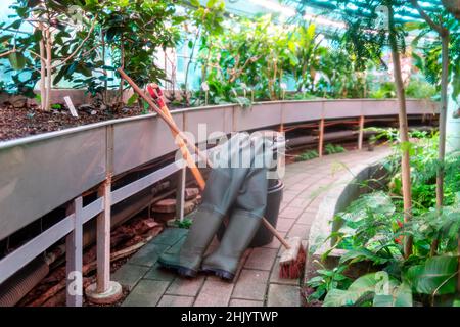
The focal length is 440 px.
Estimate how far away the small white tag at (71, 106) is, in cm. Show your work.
Edges: (65, 96), (75, 117)
Physical size ~ 15.3 cm
Size in pixels = sqrt((75 - 65)**2 + (117 - 96)**2) = 23 px
Distance from the camera = focal length * physical size / size in pixels = 440 * 15.3 / 23 = 292.7 cm
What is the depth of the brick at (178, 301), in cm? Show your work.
Edges: (159, 300), (193, 301)
Physical size ~ 19.2 cm
Size in pixels = sqrt((193 - 159)**2 + (301 - 300)**2) = 34 px
Distance from the camera = focal length * physical size / size in pixels = 440 * 19.2 / 34 = 248.5 cm
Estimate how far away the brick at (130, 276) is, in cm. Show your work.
Edges: (149, 267), (130, 289)
Physical size ~ 18.6 cm
Size in pixels = sqrt((149 - 130)**2 + (289 - 267)**2) = 29 px
Distance from the camera = focal length * physical size / size in pixels = 440 * 18.6 / 29 = 282.2 cm
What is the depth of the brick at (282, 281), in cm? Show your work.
Edges: (268, 280), (299, 280)
Physical size ~ 19.4 cm
Size in pixels = 299 - 268 = 31 px
Distance from the camera = focal length * physical size / size in pixels = 440 * 19.4 / 31 = 275.4 cm
